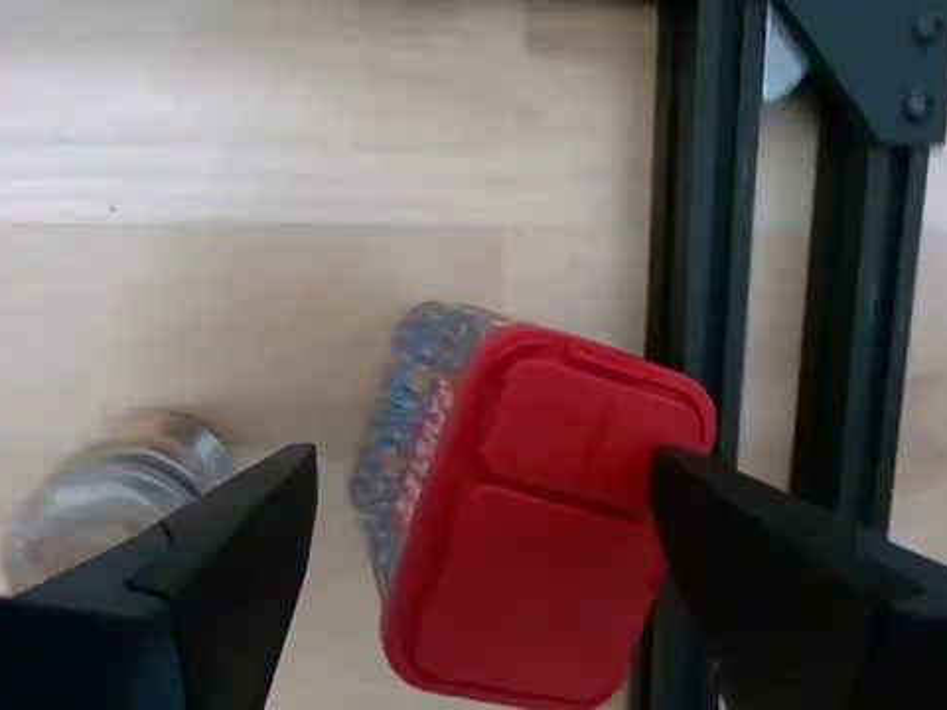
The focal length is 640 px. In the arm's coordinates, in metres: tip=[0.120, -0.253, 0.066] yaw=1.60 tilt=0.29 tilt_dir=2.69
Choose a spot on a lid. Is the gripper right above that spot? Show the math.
Lid: pixel (529, 574)
Where the gripper would land: (486, 466)
Error right in the image ≈ 0.007 m
Error up in the image ≈ -0.018 m
Image right, in the arm's axes = (cos(yaw), sin(yaw)) = (cos(1.60), sin(1.60)) = (-0.029, 1.000)
Image up, in the arm's axes = (-sin(yaw), cos(yaw)) = (-1.000, -0.029)
Move = error right × image right + error up × image up = 0.007 × (-0.029, 1.000) + (-0.018) × (-1.000, -0.029) = (0.018, 0.008) m
New position = tip + move = (0.120, -0.253) + (0.018, 0.008) = (0.138, -0.245) m
Length of the move = √(0.018² + 0.008²) = 0.01970 m
Lined up (within 0.02 m)? 0.01970 < 0.02, so yes
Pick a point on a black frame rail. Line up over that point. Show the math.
Black frame rail: pixel (880, 42)
Where the gripper would land: (486, 466)
Error right in the image ≈ 0.120 m
Error up in the image ≈ 0.097 m
Image right, in the arm's axes = (cos(yaw), sin(yaw)) = (cos(1.60), sin(1.60)) = (-0.029, 1.000)
Image up, in the arm's axes = (-sin(yaw), cos(yaw)) = (-1.000, -0.029)
Move = error right × image right + error up × image up = 0.120 × (-0.029, 1.000) + 0.097 × (-1.000, -0.029) = (-0.100, 0.117) m
New position = tip + move = (0.120, -0.253) + (-0.100, 0.117) = (0.020, -0.136) m
Length of the move = √((-0.100)² + 0.117²) = 0.154 m
Lined up before moving (within 0.02 m)? 0.154 ≥ 0.02, so no
